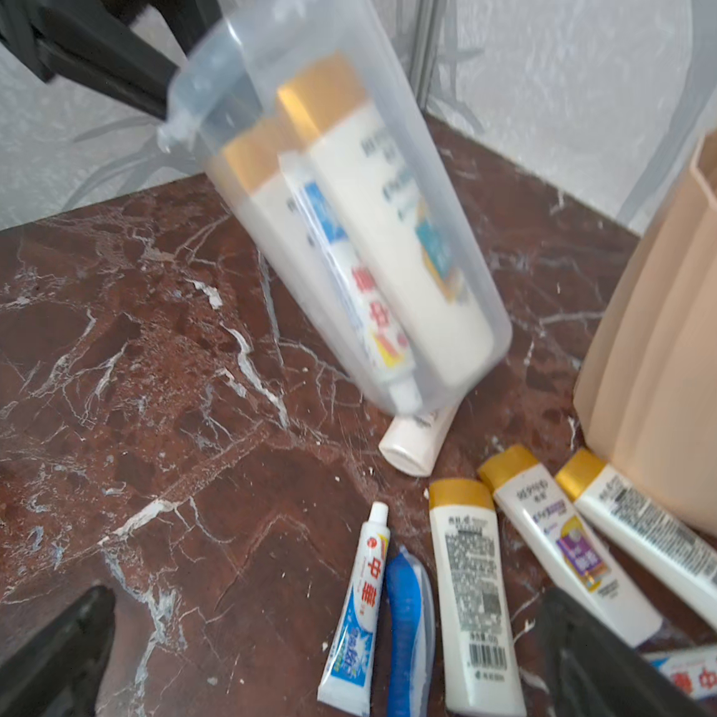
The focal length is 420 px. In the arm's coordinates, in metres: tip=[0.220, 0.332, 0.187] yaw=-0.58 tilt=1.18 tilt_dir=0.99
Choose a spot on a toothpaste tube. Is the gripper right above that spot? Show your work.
Toothpaste tube: at (345, 687)
Spot straight below the gripper: (322, 692)
Gap right in the image: about 0.013 m
Gap up in the image: about 0.002 m
Image right, in the arm's axes = (cos(yaw), sin(yaw)) = (cos(-0.58), sin(-0.58)) = (0.836, -0.548)
Image up, in the arm's axes = (-sin(yaw), cos(yaw)) = (0.548, 0.836)
Move = gap right * image right + gap up * image up = 0.013 * (0.836, -0.548) + 0.002 * (0.548, 0.836) = (0.012, -0.005) m
Goal = tip + move = (0.220, 0.332) + (0.012, -0.005) = (0.232, 0.327) m
Length of the move = sqrt(0.012^2 + (-0.005)^2) = 0.013 m
Lined up (within 0.02 m)? 0.013 < 0.02, so yes
